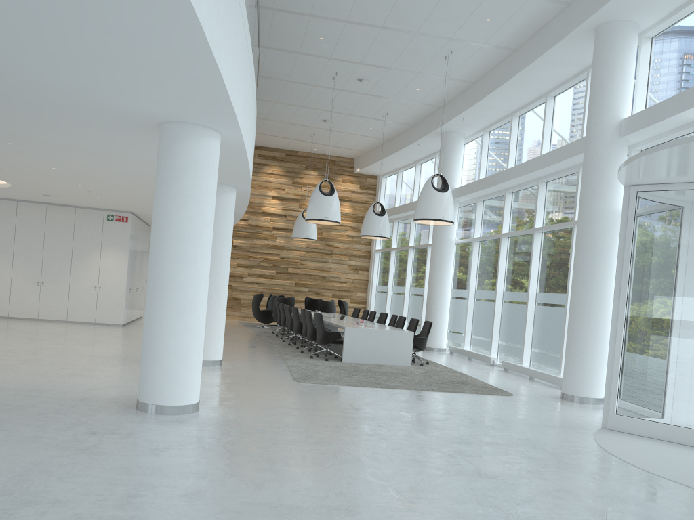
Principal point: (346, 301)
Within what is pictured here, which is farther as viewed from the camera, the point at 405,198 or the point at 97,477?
the point at 405,198

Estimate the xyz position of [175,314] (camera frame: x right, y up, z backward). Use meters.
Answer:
(-1.81, -0.14, -6.36)

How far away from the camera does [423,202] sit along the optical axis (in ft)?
41.3

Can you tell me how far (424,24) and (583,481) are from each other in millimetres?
9333

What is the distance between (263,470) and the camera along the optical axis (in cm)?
478

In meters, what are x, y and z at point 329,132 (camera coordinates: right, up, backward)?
(-0.58, 5.65, -20.04)

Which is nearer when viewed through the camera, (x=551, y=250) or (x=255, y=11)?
(x=255, y=11)

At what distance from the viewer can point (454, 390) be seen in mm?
9810

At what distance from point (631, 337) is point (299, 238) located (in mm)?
13792

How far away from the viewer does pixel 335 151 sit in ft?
74.5

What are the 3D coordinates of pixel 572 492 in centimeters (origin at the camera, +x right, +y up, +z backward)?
(183, -156, -489)

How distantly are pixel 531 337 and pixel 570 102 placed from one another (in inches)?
196

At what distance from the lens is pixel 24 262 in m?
15.6

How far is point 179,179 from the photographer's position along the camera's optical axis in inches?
249

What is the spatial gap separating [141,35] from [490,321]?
12.4 m

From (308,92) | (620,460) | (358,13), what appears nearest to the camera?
(620,460)

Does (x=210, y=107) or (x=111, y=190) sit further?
(x=111, y=190)

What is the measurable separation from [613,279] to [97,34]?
8.31m

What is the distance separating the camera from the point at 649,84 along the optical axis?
9.86m

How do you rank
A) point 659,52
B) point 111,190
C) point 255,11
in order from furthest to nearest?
point 111,190 → point 659,52 → point 255,11

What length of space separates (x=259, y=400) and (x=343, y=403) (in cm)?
110

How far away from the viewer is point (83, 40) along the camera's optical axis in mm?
4303

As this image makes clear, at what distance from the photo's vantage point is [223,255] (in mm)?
10228
